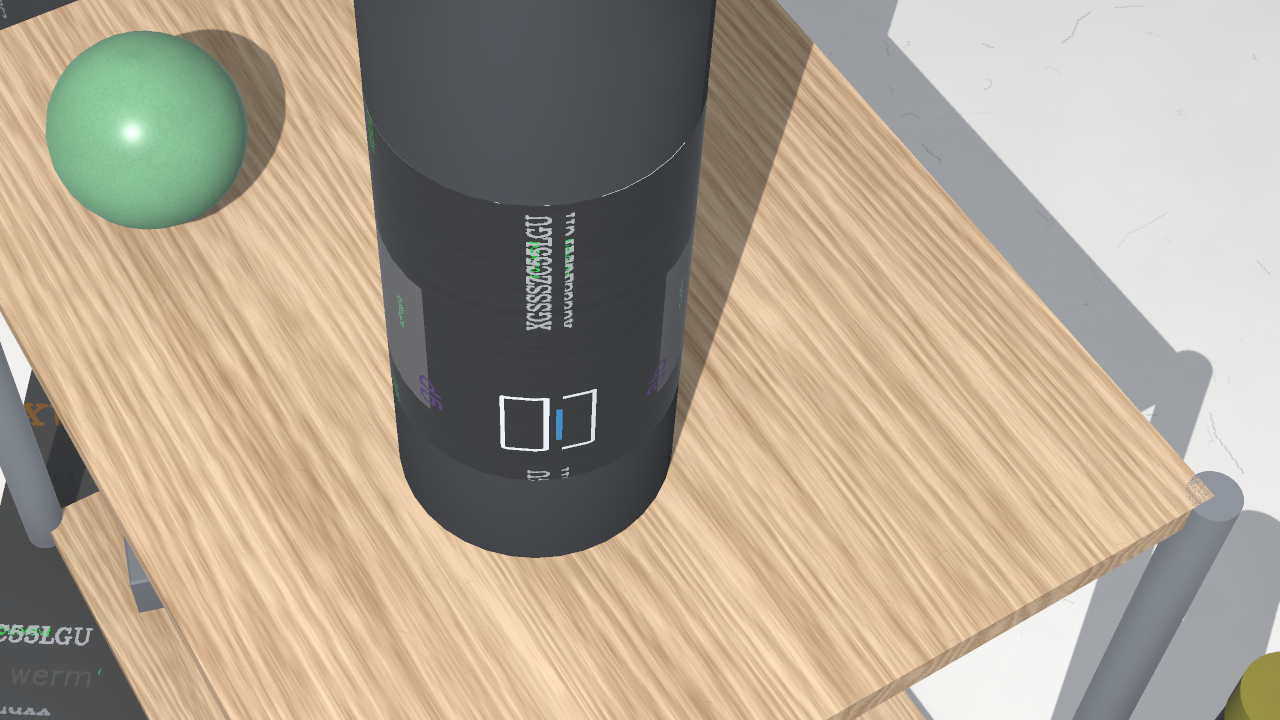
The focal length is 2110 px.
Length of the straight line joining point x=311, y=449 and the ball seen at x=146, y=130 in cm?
9.9 centimeters
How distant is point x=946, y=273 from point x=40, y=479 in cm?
39.9 centimeters
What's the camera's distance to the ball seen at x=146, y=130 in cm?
57.9 centimeters
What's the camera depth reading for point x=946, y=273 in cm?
62.5 centimeters
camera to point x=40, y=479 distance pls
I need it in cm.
83.9 centimeters
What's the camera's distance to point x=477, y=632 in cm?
55.1 centimeters
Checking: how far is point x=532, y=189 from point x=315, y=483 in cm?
16.8 centimeters
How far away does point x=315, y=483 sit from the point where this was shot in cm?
57.5 centimeters
